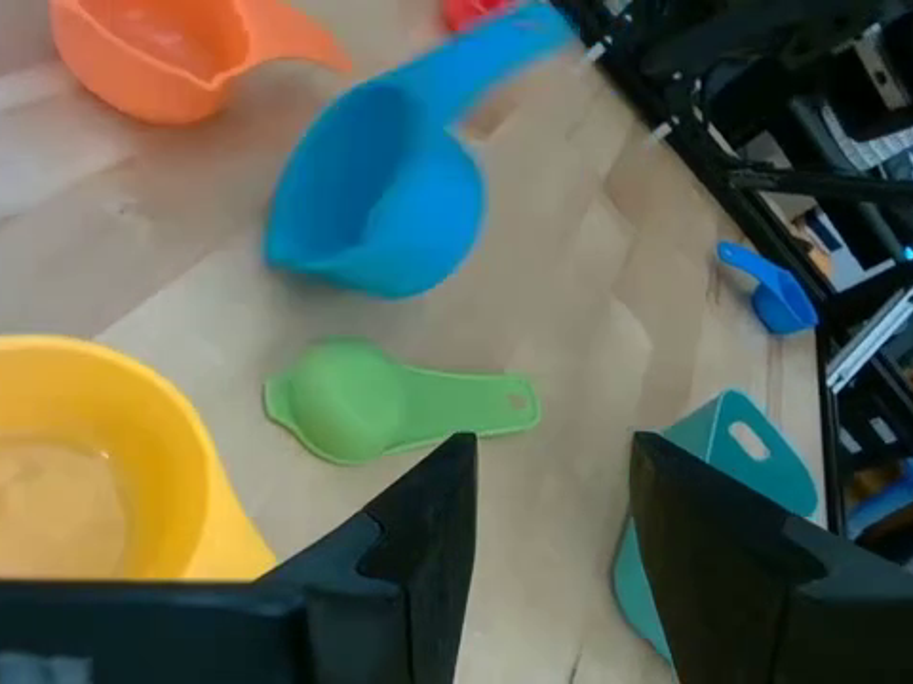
- To put the orange cup located at (174,78) at the yellow measuring cup located at (4,401), which way in the frame must it move? Answer with up or down.
= down
- From the yellow measuring cup located at (4,401), is the light blue cup located at (330,244) down or up in the frame?
= up
- Across the image, toward the light blue cup located at (330,244), which way does the yellow measuring cup located at (4,401) need to go? Left or right?
= right
- The orange cup located at (174,78): move left or right to align with the gripper?
= right
- Relative to the yellow measuring cup located at (4,401), is the orange cup located at (174,78) closer to or farther from the camera?
= farther
- quick depth q: does the yellow measuring cup located at (4,401) need to go farther from the cam or closer to the cam to get to the light blue cup located at (330,244)?
= farther
